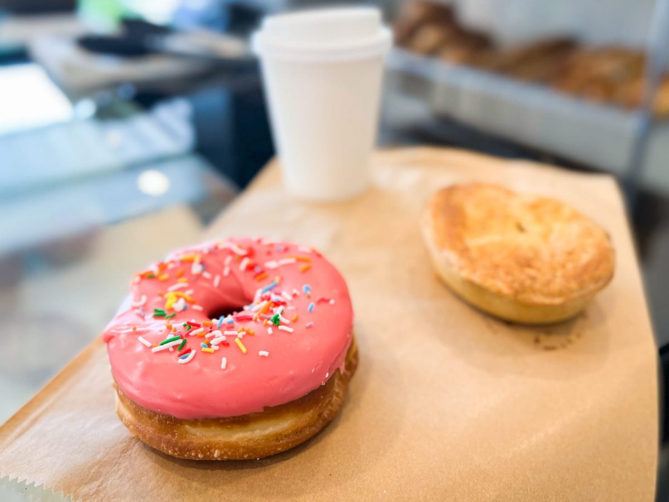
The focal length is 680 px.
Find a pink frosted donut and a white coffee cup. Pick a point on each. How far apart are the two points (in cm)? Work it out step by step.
Pink frosted donut: pixel (233, 349), depth ≈ 28.7 cm
White coffee cup: pixel (323, 96), depth ≈ 43.3 cm
Gap in the image plane ≈ 14.4 cm
Depth gap = 43.3 - 28.7 = 14.6 cm
Straight-line distance = √(gap in the image plane² + depth gap²) = √(14.4² + 14.6²) = 20.5 cm
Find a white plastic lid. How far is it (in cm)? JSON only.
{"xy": [322, 35], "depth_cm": 41.9}
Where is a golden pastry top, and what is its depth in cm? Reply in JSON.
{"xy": [519, 244], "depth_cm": 37.0}
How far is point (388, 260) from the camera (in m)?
0.409
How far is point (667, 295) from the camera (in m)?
0.395
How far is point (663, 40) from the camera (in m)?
0.538
